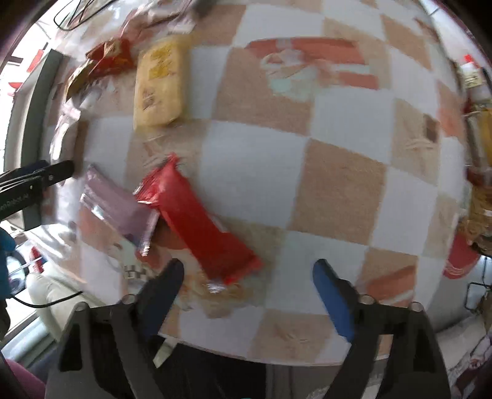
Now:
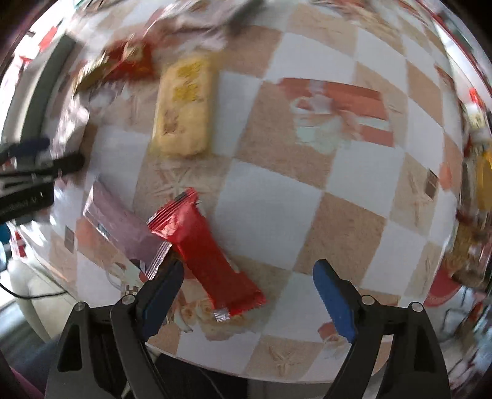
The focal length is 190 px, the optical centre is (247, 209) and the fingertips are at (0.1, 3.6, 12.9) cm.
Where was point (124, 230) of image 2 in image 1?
[116, 207]
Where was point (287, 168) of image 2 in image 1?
[265, 120]
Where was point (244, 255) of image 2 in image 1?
[234, 216]
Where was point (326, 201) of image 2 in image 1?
[312, 147]
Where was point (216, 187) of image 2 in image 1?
[197, 149]
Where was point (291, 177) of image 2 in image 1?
[271, 128]
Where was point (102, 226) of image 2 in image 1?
[97, 207]
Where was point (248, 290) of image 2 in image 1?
[242, 256]
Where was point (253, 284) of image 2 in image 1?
[247, 249]
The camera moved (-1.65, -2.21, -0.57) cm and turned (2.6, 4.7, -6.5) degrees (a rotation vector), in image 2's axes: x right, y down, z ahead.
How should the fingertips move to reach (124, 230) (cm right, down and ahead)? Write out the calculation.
Match in image 1: (116, 207)
Lens distortion: too large to triangulate
Depth by eye: about 11.2 cm
Right of the camera: about -8.6 cm
Down from the camera: about 1.5 cm
From the fingertips = (right, down, depth) - fingertips = (-8.6, 1.5, 11.2) - (0.1, 3.6, 12.9) = (-8.7, -2.1, -1.7) cm
Between the fingers? no
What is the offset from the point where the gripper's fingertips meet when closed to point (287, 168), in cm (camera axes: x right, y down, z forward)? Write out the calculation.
Match in image 1: (265, 120)
Lens distortion: too large to triangulate
Depth by eye: about 11.2 cm
Right of the camera = (x - centre x) * depth / focal length = (287 - 247) * 11.2 / 190 = 2.4 cm
Down from the camera = (y - centre y) * depth / focal length = (168 - 209) * 11.2 / 190 = -2.4 cm
From the fingertips = (right, down, depth) - fingertips = (2.4, -2.4, 11.2) - (0.1, 3.6, 12.9) = (2.3, -6.0, -1.7) cm
Between the fingers? no
